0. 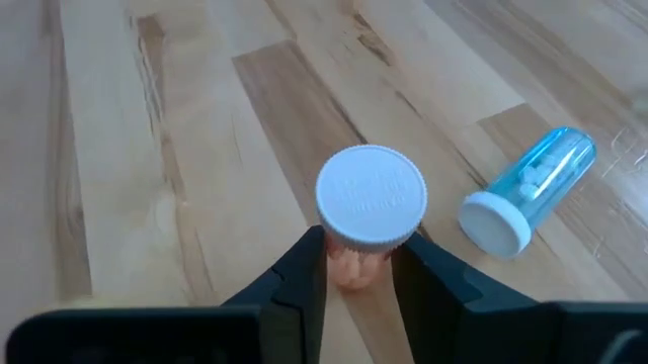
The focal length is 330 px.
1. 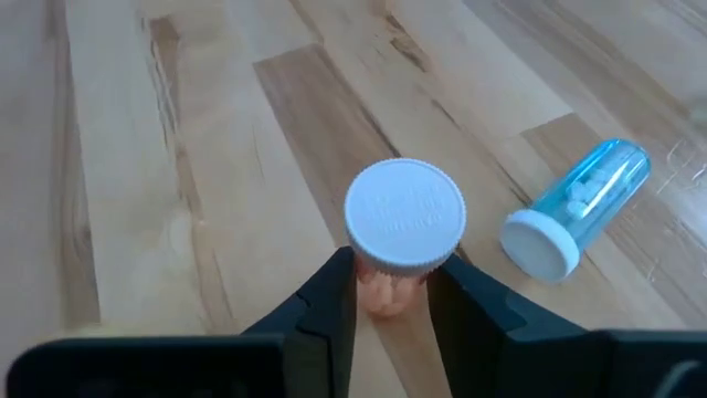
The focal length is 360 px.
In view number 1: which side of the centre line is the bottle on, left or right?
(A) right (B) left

A

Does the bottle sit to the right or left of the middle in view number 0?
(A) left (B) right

B

